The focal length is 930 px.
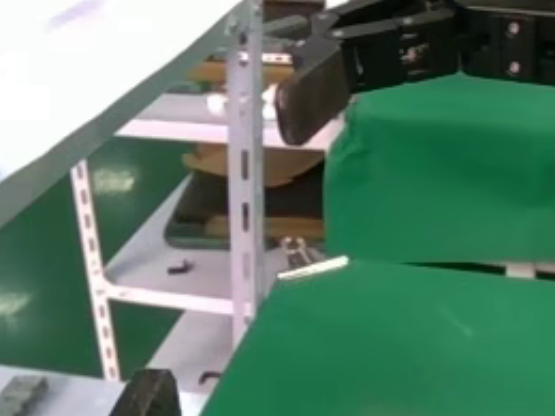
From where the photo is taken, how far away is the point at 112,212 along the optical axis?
2.920 metres

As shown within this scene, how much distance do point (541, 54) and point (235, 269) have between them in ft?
1.854

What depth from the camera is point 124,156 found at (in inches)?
129.00

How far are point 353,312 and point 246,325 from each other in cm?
10.6

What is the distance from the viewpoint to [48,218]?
2.851m

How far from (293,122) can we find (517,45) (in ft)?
0.310

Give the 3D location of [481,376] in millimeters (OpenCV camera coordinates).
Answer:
(176, 145, 779)

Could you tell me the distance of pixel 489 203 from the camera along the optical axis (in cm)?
150.3

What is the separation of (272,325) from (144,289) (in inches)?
42.74

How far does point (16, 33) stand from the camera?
68.0 centimetres

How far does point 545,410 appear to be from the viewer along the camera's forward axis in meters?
0.736

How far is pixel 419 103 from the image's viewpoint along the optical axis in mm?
1498

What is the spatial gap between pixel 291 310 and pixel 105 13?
317mm

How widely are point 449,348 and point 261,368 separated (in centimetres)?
16.8

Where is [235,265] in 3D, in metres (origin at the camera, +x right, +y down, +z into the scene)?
(-0.037, 0.056, 0.896)

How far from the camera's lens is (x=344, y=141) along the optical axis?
4.850 ft

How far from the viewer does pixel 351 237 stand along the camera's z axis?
1560 millimetres

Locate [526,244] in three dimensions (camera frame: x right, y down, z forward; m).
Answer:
(0.419, 0.060, 1.532)
